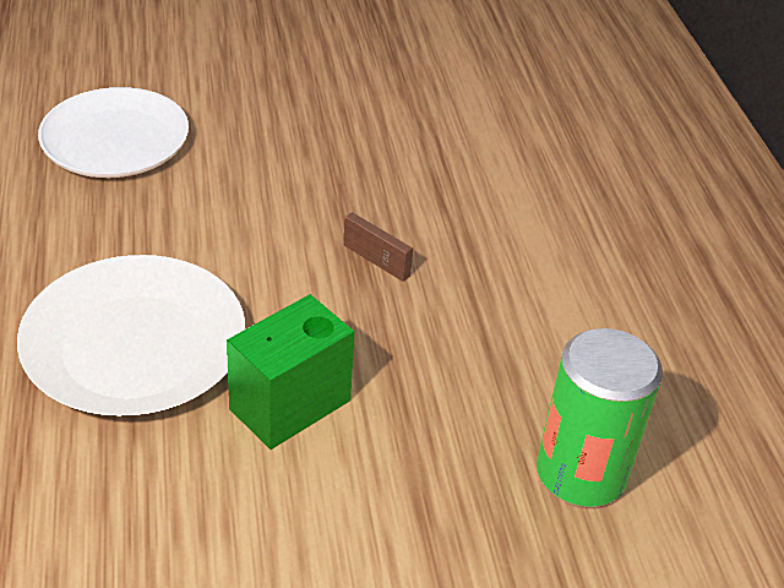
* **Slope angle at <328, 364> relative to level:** 90°
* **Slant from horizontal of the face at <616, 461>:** 90°
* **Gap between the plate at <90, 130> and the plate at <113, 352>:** 119 millimeters
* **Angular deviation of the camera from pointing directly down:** 47°
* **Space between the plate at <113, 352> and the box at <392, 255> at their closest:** 126 millimeters
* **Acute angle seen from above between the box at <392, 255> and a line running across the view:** 40°
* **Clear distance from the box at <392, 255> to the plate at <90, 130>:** 193 millimeters
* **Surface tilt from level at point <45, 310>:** 30°
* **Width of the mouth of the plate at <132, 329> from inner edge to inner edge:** 178 millimeters
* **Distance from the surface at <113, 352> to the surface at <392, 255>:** 250 millimeters
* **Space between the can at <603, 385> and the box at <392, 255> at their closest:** 204 millimeters
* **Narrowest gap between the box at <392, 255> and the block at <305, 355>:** 127 millimeters
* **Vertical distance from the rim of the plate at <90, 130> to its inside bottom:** 15 millimeters
